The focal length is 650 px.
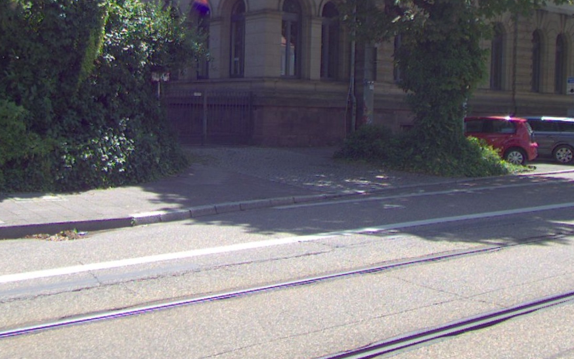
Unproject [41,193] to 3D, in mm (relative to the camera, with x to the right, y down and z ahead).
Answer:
(-3769, 236, 9567)

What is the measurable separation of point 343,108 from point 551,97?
14336 millimetres

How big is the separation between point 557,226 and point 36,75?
8.53 metres

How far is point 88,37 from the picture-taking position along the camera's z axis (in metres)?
11.4

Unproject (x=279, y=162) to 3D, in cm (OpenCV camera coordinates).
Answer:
(-22, -38, 1572)

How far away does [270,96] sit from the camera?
75.7 ft

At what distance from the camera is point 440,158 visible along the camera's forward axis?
59.0 feet

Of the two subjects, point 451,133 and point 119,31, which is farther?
point 451,133

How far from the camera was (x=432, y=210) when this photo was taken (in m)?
9.72

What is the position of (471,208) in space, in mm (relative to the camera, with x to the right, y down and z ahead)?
(2622, 371, 10187)

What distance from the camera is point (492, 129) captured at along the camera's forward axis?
841 inches

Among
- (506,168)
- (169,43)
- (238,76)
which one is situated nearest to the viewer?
(169,43)

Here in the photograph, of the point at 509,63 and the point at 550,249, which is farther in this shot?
the point at 509,63

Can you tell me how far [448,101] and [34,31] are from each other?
37.9 feet

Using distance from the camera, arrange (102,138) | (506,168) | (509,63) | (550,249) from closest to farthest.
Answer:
(550,249)
(102,138)
(506,168)
(509,63)

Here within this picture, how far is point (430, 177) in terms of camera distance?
1504 cm

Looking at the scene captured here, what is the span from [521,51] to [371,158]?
1771 cm

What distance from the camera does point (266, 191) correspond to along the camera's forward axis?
11.7m

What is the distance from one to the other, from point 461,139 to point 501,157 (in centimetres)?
153

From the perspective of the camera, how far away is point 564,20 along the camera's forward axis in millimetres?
35499

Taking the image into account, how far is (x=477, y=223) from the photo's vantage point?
888 cm

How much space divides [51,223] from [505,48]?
91.1 feet

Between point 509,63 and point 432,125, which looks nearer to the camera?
point 432,125
